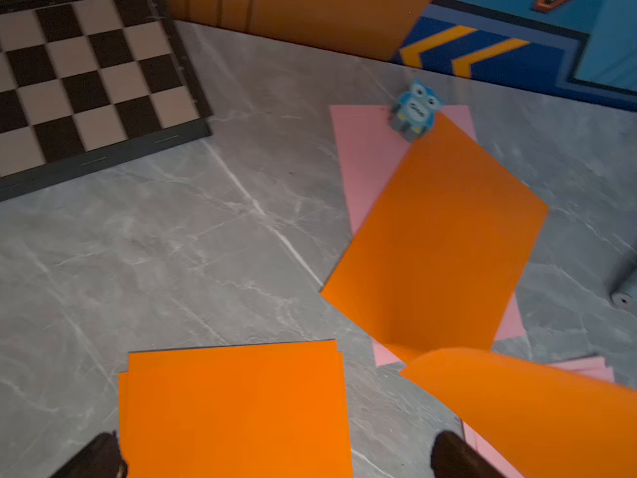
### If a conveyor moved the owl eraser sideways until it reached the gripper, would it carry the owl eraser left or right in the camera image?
left

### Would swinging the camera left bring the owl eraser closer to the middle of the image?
no

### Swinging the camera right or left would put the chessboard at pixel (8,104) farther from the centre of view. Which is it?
right

